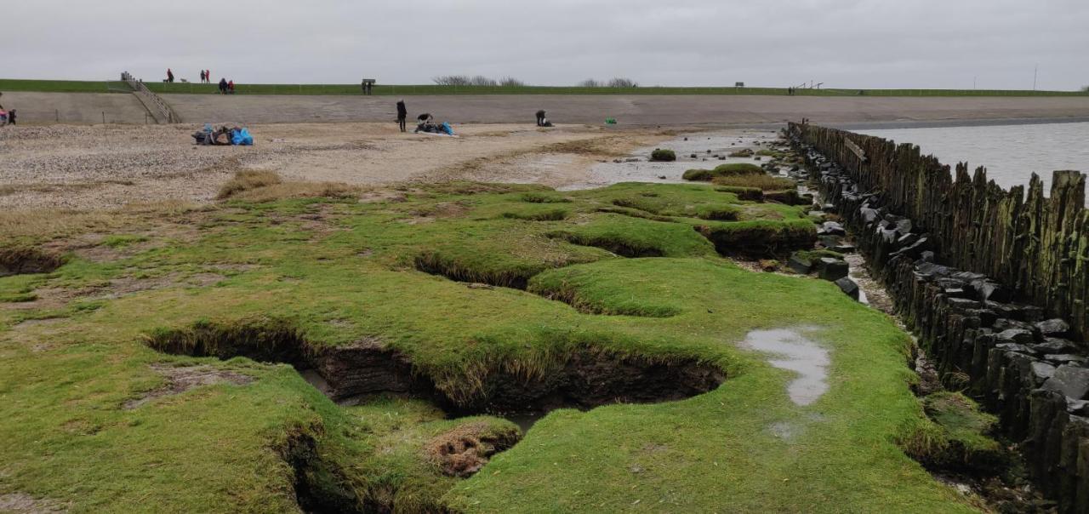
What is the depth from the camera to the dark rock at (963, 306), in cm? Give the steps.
Edges: (948, 303), (980, 308)
True size parallel to the image plane ≈ 36.6 cm
Size in pixels = √((980 − 948)² + (308 − 303)²) = 32 px
Focal length ≈ 820 px
Distance = focal length × true size / size in pixels = 820 × 36.6 / 32 = 937.9 cm
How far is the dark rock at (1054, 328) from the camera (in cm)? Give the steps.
Edges: (1034, 326), (1069, 326)
True size parallel to the image plane ≈ 37.3 cm
Size in pixels = 1069 − 1034 = 35 px
Distance = focal length × true size / size in pixels = 820 × 37.3 / 35 = 873.9 cm
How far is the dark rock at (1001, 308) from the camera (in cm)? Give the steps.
Edges: (983, 308), (1020, 313)
True size parallel to the image plane ≈ 42.8 cm
Size in pixels = √((1020 − 983)² + (313 − 308)²) = 37 px
Distance = focal length × true size / size in pixels = 820 × 42.8 / 37 = 948.5 cm
